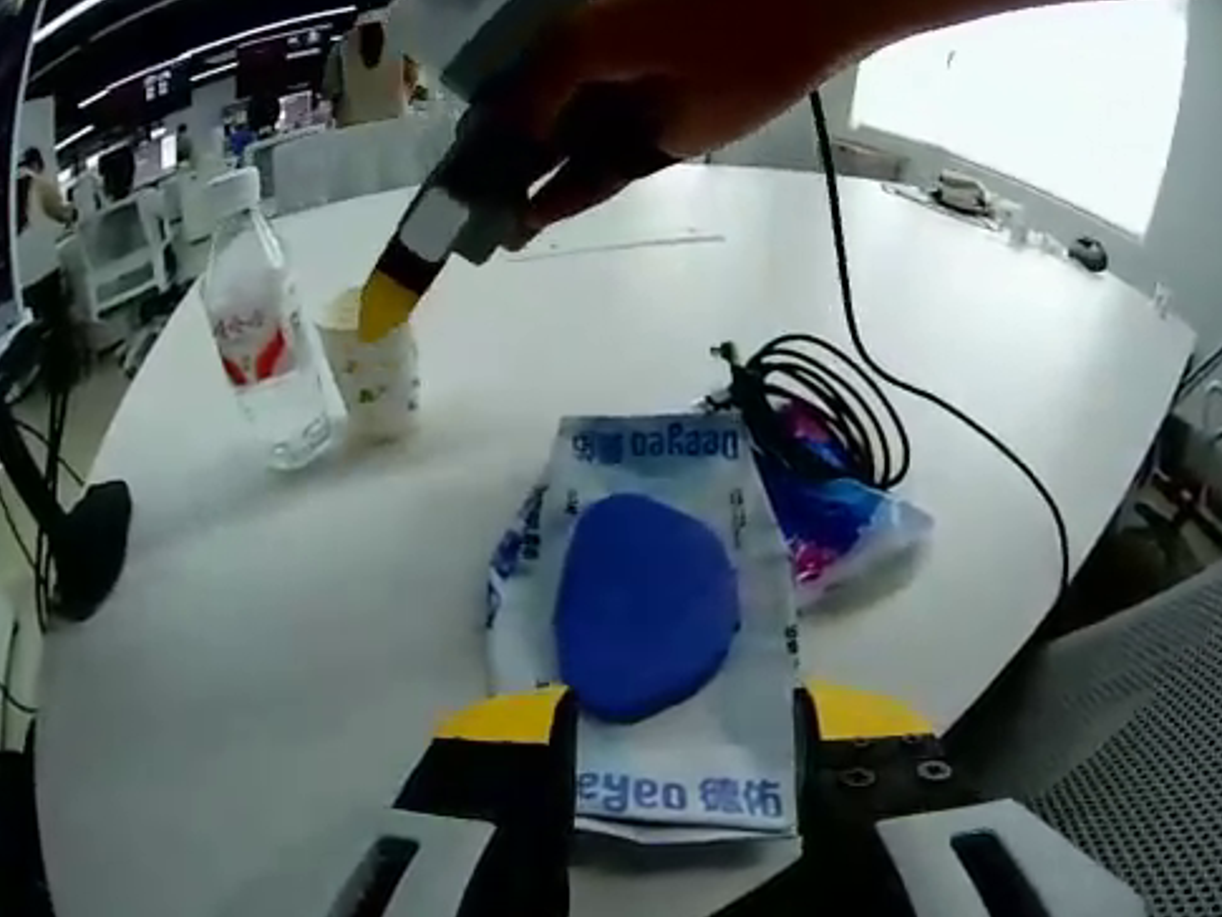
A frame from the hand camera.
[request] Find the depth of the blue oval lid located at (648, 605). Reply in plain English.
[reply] Approximately 0.210 metres.
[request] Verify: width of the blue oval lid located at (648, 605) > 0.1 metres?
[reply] No
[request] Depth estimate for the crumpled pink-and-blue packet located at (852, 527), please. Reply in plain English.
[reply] I'd estimate 0.235 metres.
